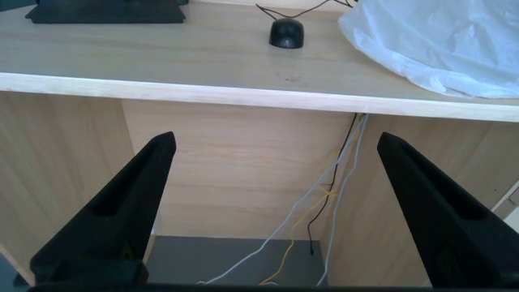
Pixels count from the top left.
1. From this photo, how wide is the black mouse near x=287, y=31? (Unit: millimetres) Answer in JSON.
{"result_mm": 49}
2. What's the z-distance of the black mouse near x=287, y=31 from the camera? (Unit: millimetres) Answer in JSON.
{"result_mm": 381}
